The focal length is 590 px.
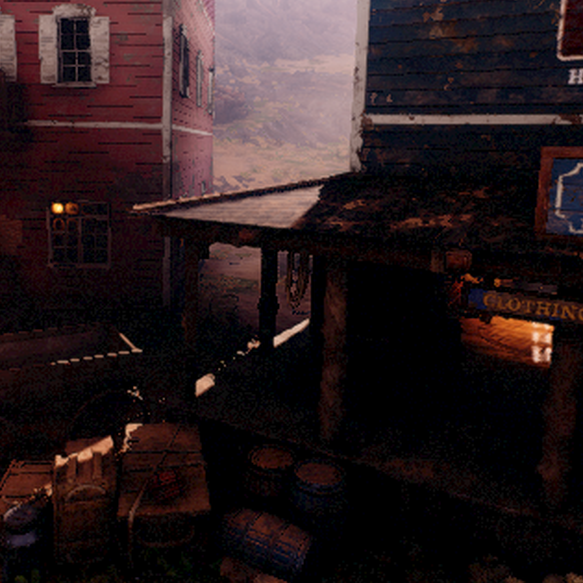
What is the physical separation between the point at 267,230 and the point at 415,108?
9.53 ft

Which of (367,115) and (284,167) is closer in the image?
(367,115)

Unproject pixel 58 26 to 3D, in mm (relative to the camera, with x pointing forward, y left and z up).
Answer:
(11760, 4944, 5626)

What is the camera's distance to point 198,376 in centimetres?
1205

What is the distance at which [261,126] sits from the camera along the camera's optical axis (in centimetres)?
4364

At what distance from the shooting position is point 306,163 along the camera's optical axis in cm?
3826

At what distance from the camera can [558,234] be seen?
5722mm

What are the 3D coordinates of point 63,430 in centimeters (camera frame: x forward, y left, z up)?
(966, 374, -223)

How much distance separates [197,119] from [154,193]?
604 cm

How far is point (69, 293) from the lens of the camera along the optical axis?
43.2 ft

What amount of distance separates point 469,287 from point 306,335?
5745mm

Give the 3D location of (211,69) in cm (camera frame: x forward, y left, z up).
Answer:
(2175, 305, 852)

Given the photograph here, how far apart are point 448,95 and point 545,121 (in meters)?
1.22

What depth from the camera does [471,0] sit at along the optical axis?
24.2 feet

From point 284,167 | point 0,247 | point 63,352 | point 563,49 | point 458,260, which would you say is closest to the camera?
point 458,260

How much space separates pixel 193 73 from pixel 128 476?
41.7 ft

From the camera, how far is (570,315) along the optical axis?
19.2 ft

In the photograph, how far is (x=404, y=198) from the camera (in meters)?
7.30

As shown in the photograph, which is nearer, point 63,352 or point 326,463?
point 326,463

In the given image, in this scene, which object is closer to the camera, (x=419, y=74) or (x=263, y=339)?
(x=419, y=74)

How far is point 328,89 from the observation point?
50090 mm

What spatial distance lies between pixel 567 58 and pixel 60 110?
32.1 ft

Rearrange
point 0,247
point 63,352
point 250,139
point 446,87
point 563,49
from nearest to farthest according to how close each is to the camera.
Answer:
point 563,49 < point 446,87 < point 63,352 < point 0,247 < point 250,139
